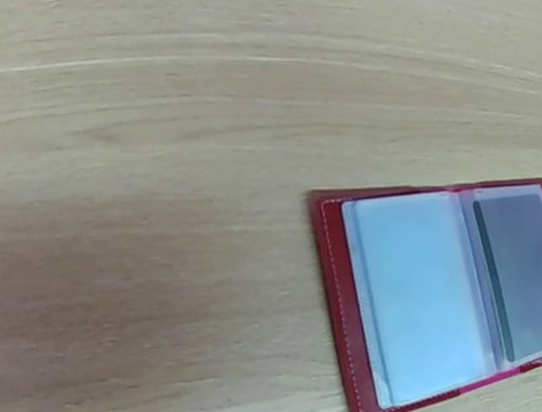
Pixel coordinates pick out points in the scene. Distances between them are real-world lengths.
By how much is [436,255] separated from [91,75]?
0.612ft

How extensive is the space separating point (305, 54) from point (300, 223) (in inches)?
3.59

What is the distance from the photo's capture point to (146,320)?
20.8cm

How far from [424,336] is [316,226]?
2.79 inches

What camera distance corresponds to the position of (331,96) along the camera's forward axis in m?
0.260

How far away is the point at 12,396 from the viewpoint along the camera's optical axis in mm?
185

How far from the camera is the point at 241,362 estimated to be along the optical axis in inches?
8.37

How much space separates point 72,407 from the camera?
0.190m

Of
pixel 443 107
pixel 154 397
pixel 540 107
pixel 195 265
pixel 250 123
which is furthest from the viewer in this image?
pixel 540 107

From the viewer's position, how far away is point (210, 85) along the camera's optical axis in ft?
0.804

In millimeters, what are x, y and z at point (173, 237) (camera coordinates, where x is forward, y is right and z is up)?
(221, -42, -13)

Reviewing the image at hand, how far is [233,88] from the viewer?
9.75 inches

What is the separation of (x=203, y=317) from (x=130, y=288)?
3.3 cm

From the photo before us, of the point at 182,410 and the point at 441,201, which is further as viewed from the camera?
the point at 441,201

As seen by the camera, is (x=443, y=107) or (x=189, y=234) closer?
(x=189, y=234)

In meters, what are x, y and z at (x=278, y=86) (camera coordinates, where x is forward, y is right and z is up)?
(0.254, 0.003, 0.059)

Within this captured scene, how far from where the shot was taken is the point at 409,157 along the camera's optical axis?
10.29 inches

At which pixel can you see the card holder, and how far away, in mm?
(456, 296), 236 mm
